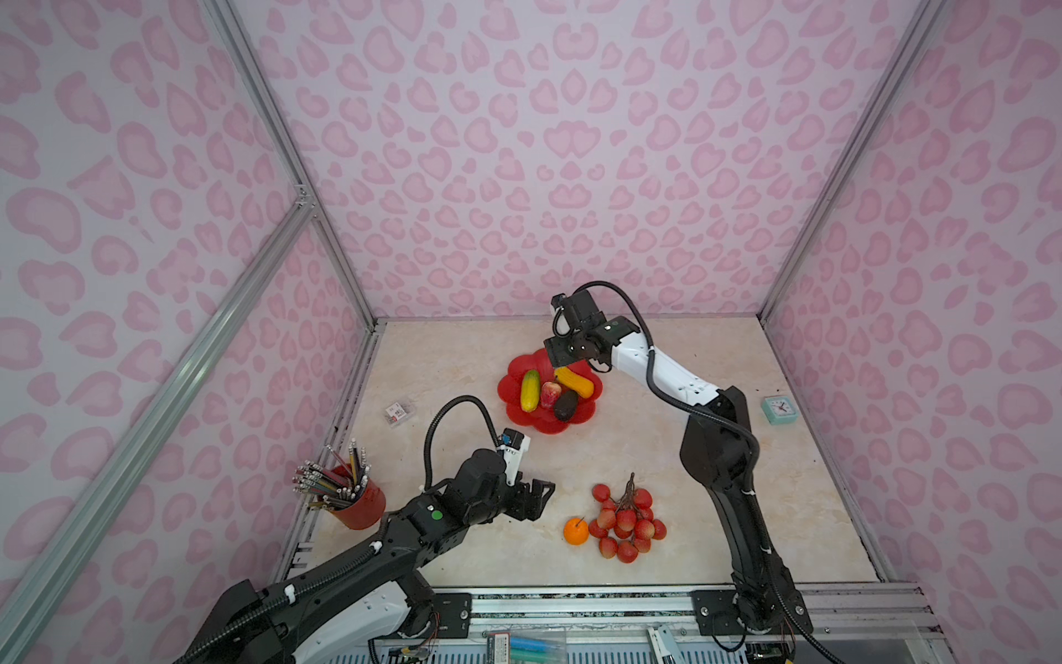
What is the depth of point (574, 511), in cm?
87.1
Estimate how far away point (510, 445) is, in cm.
71.5
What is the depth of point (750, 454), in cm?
60.8
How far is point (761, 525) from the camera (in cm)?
63.1
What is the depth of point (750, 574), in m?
0.645
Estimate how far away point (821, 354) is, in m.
1.040
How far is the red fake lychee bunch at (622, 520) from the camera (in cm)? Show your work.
Edge pixels: (592, 534), (651, 507)
Physical size ≈ 13.2 cm
Apparent size = sqrt((651 - 592)^2 + (534 - 507)^2) = 65 px
Focal length ≈ 410 px
Distance from the camera = focal length * physical size / apparent size = 410 * 13.2 / 65 = 83.3 cm
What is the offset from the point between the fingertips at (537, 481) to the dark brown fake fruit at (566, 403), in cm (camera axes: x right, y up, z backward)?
6.5, 12.8, -18.5
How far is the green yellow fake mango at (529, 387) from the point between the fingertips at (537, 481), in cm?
26.9
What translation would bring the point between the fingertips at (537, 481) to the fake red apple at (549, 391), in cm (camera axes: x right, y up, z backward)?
2.6, 15.5, -20.8
